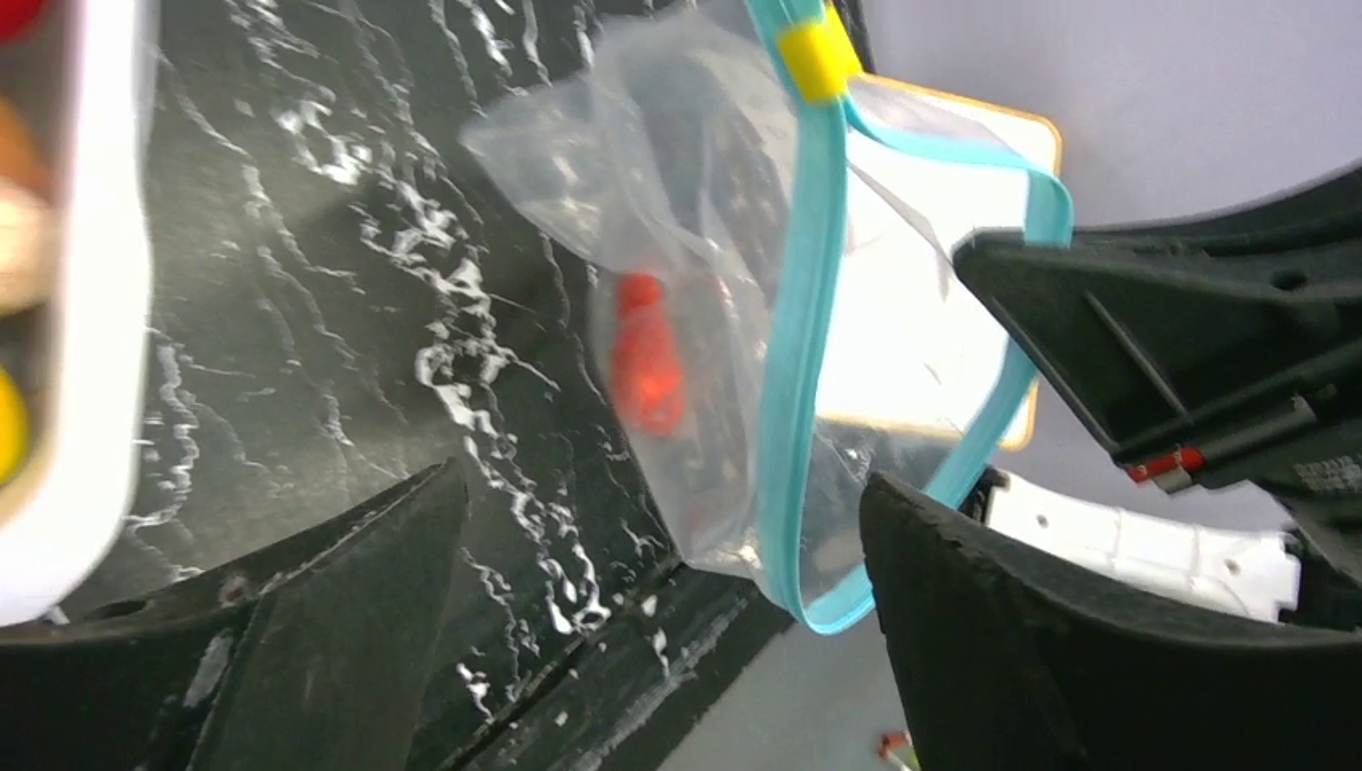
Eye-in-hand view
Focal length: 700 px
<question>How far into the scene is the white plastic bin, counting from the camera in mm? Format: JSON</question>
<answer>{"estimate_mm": 166}</answer>
